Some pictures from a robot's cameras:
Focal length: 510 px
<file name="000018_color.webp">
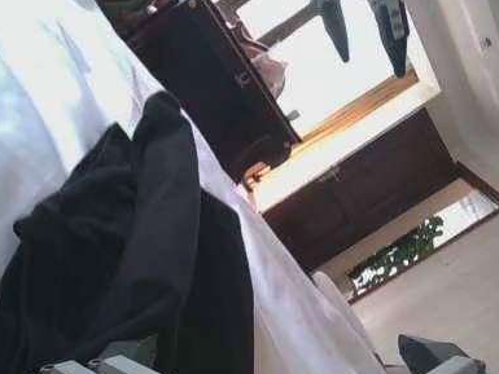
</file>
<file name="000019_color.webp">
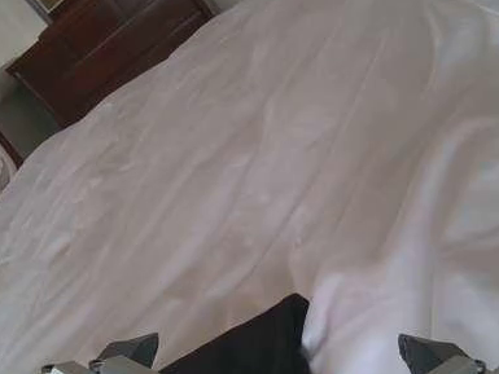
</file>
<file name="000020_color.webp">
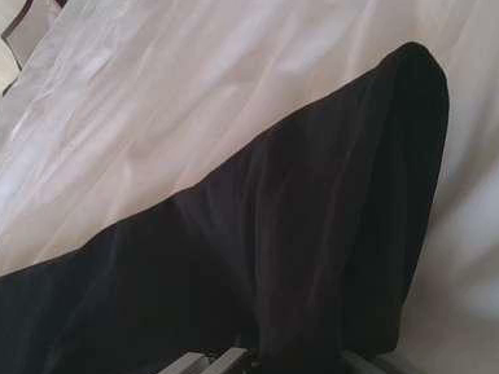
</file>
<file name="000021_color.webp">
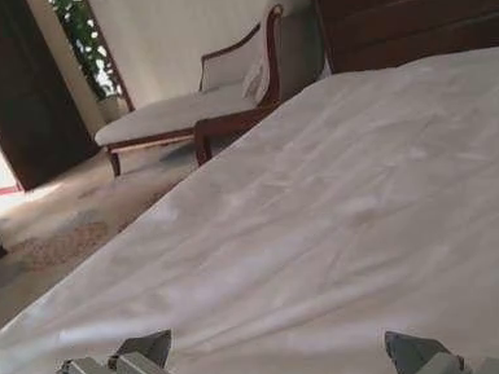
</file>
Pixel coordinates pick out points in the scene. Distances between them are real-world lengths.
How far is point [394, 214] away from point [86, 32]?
My estimate is 491 cm.
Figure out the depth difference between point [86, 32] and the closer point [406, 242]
I'd say 440 cm.
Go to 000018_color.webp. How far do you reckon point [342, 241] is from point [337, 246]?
8 cm or so.
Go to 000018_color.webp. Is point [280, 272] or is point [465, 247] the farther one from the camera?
It would be point [465, 247].
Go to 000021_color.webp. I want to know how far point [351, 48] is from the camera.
Roughly 303 cm.
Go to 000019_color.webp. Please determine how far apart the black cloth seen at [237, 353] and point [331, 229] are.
roughly 14 cm
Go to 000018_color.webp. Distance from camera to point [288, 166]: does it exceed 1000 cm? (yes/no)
No
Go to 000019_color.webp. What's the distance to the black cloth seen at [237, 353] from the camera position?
Its depth is about 36 cm.
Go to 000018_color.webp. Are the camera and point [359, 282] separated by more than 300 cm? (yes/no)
Yes
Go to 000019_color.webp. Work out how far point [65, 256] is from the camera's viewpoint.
Somewhere near 76 cm.
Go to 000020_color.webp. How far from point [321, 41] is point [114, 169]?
Close to 19 cm.
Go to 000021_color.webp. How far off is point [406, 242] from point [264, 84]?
I get 260 cm.
